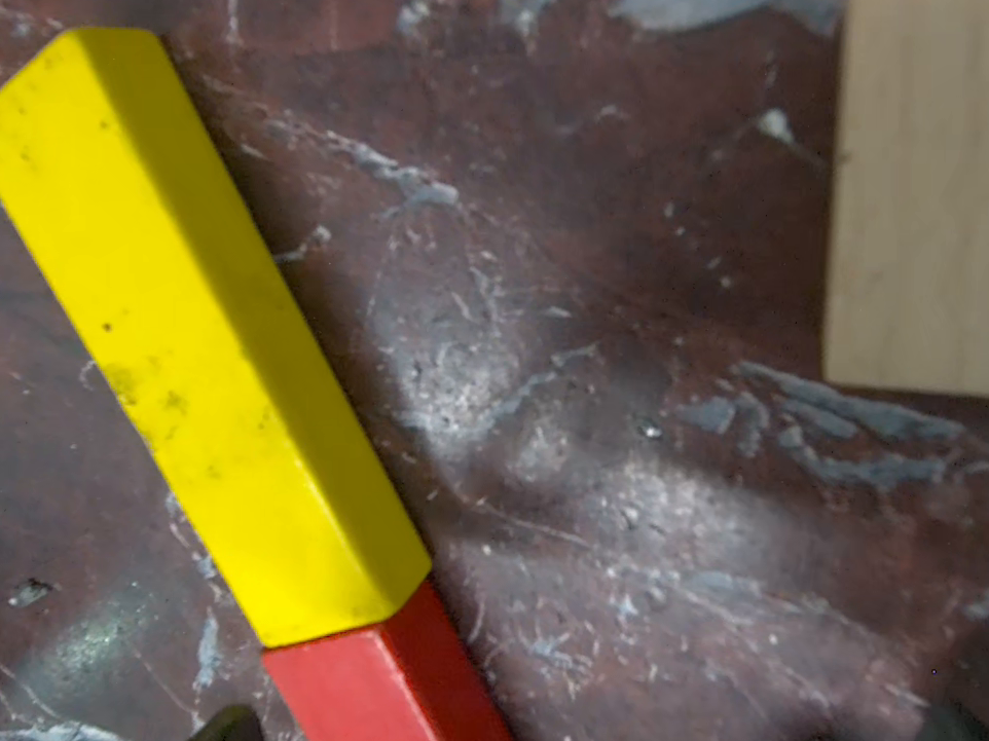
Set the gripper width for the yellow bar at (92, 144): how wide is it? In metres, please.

The breadth of the yellow bar at (92, 144) is about 0.032 metres.

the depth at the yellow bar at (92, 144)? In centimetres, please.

The depth of the yellow bar at (92, 144) is 9.6 centimetres.

